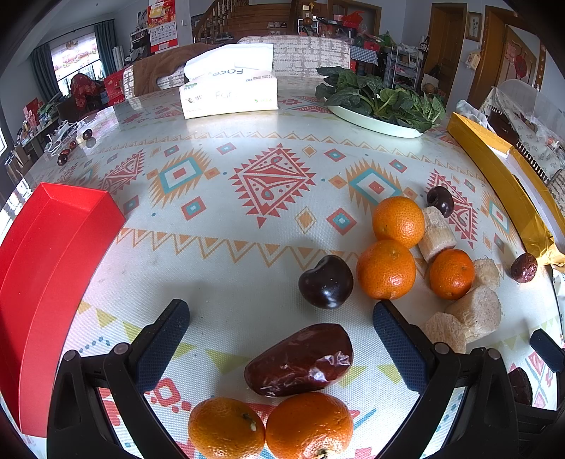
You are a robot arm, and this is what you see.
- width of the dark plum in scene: 0.027 m
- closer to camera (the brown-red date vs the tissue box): The brown-red date
